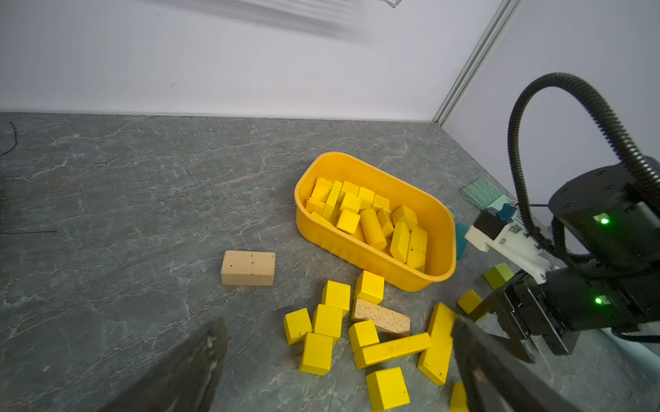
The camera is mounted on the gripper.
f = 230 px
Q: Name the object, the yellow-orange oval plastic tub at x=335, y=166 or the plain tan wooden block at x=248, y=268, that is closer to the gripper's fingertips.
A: the plain tan wooden block
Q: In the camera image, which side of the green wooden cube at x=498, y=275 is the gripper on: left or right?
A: left
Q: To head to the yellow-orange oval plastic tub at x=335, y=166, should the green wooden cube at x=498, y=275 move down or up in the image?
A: up
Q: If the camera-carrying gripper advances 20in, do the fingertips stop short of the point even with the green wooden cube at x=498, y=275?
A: no
